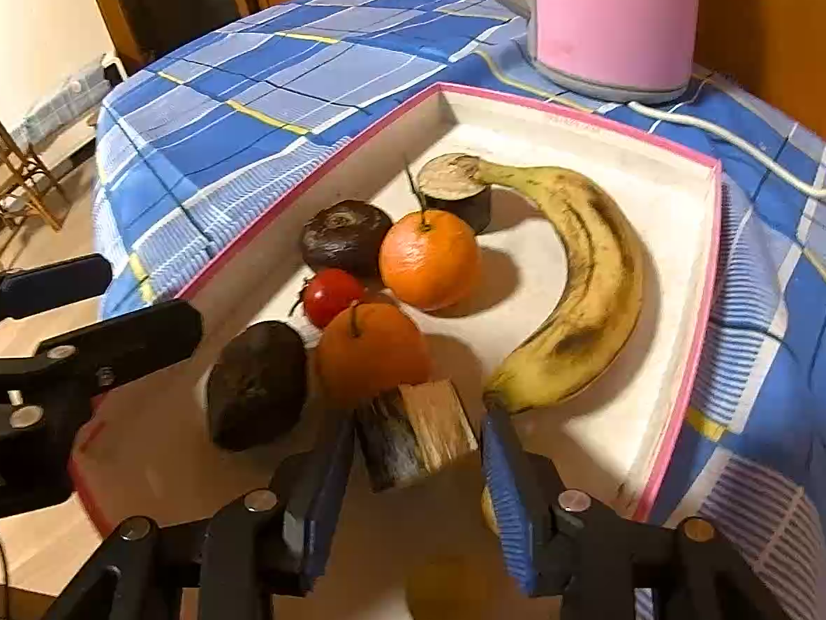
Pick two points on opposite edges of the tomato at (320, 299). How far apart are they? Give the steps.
True span ~ 2.4 cm
Edges: (303, 312), (353, 277)
Apparent span = sqrt((353 - 303)**2 + (312 - 277)**2) = 61 px
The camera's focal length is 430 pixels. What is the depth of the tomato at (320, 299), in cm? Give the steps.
Depth = focal length * true span / apparent span = 430 * 2.4 / 61 = 16.9 cm
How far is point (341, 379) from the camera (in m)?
0.131
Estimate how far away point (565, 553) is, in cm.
6.5
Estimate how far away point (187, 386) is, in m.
0.168
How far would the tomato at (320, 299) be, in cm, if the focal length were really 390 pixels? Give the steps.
Depth = focal length * true span / apparent span = 390 * 2.4 / 61 = 15.3 cm
